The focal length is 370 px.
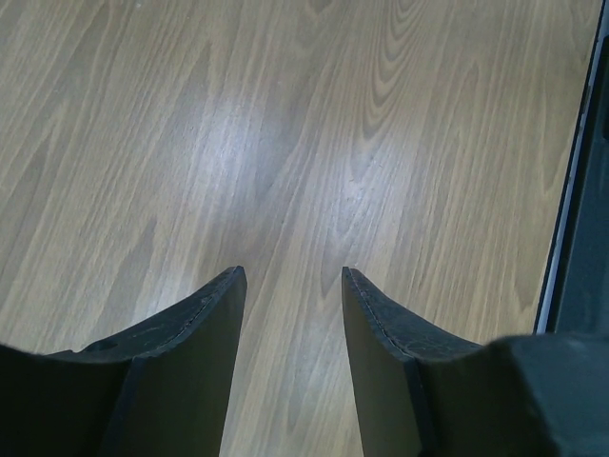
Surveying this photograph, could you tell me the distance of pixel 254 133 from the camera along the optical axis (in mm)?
272

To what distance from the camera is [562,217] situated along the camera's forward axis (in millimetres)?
326

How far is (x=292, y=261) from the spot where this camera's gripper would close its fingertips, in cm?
12.0

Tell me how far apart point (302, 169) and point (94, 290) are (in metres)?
0.16

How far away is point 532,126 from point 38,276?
40.1 cm

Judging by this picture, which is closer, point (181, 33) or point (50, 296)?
point (50, 296)

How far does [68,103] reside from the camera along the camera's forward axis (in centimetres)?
24.6

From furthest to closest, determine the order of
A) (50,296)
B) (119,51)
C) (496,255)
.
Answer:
1. (496,255)
2. (119,51)
3. (50,296)

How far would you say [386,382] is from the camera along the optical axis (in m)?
0.07

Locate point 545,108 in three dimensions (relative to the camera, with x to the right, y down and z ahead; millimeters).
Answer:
(215, -113, 332)

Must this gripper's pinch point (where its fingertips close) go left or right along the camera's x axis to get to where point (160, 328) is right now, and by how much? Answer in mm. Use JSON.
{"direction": "left", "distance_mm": 28}

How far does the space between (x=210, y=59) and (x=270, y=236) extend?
136 mm

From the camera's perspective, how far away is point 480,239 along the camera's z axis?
0.30 metres

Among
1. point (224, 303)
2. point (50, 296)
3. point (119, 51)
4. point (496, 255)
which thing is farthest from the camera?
point (496, 255)

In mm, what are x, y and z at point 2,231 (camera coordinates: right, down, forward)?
(-192, -1, 231)

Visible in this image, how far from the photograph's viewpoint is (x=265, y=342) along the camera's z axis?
0.26 metres

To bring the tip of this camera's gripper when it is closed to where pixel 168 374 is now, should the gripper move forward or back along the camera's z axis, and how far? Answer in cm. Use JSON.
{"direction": "back", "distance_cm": 8.1}

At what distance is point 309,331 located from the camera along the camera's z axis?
0.880 ft

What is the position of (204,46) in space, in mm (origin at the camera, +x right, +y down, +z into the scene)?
(-75, -137, 269)

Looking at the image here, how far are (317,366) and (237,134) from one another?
176 millimetres

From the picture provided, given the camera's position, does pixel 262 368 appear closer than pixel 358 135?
Yes

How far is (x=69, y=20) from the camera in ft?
0.82

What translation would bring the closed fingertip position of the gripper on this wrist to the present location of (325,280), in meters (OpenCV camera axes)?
(0.020, 0.018, 0.124)

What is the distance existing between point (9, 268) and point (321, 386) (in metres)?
0.22

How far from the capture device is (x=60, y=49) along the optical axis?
0.812ft

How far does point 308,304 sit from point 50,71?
235 mm

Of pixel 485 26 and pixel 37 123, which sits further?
pixel 485 26
